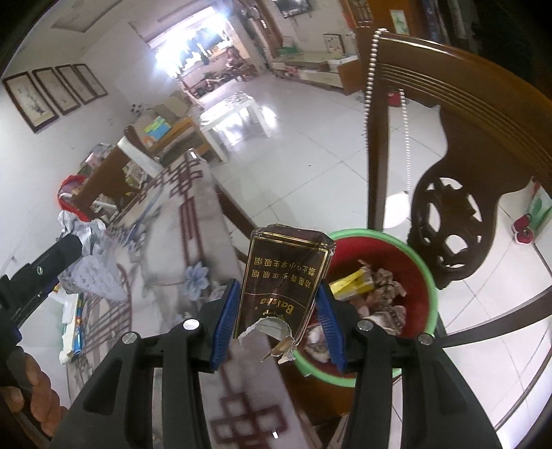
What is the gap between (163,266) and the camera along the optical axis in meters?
0.37

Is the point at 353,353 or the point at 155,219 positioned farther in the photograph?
the point at 155,219

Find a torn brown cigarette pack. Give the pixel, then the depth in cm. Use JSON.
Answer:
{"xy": [283, 280], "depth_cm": 12.3}

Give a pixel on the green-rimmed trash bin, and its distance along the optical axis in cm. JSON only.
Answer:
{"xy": [419, 262], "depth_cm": 26.6}

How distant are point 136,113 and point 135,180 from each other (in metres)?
2.29

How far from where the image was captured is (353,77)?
66.88 inches

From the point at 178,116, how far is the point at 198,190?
293.2 cm

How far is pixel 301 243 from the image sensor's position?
0.395 feet

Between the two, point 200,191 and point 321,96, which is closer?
point 200,191

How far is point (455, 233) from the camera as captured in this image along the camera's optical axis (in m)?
0.22

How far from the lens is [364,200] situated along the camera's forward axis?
1133 mm

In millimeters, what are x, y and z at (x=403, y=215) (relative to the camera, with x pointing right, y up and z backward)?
(337, 46, -488)

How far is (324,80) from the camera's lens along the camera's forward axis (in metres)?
1.99

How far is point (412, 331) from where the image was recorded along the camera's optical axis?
270mm

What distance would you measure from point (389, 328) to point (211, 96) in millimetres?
5465

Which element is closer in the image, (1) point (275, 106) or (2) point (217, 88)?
(1) point (275, 106)

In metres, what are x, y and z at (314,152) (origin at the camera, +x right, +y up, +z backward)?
(0.293, 0.618, -1.530)

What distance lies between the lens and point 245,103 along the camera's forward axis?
1.59 m

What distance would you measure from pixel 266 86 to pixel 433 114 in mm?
2773
